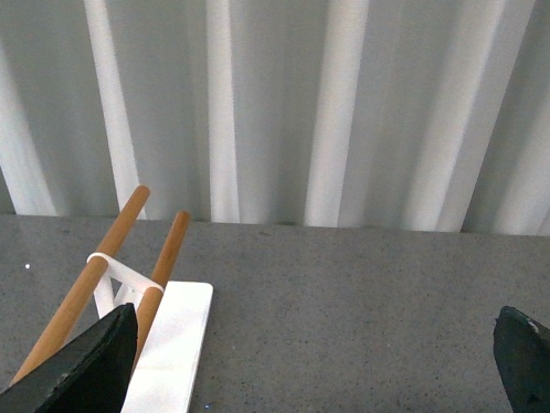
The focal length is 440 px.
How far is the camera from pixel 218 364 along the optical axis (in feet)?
1.414

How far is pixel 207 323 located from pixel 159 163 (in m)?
0.266

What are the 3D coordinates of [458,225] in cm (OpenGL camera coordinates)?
(29.4, -3.1, -70.5)

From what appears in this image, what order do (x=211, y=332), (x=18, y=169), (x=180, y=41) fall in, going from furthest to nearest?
(x=18, y=169)
(x=180, y=41)
(x=211, y=332)

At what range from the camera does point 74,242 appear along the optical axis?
1.995 feet

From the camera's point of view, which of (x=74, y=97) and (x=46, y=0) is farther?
(x=74, y=97)

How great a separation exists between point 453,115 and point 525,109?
11.4 centimetres

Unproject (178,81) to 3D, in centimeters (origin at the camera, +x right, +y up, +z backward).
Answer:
(-13.1, 17.0, -60.8)

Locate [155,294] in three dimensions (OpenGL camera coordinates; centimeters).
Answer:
(-9.6, -7.0, -34.8)

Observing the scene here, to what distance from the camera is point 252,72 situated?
1.843 feet

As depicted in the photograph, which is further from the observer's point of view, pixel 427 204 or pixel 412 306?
pixel 427 204

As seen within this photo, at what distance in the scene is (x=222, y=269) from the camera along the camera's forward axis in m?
0.574

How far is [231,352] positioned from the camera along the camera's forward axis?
44.6 centimetres

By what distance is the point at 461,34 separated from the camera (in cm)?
55.6

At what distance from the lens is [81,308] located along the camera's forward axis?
0.978ft

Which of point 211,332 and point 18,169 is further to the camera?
point 18,169

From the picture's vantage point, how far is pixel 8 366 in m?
0.415

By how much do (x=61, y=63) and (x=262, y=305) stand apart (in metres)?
0.416

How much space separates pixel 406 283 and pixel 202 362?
11.12 inches

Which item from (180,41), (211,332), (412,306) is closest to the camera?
(211,332)

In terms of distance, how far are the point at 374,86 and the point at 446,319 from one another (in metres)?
0.305

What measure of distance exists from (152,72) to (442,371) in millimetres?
492

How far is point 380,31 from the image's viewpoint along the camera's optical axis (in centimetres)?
54.7
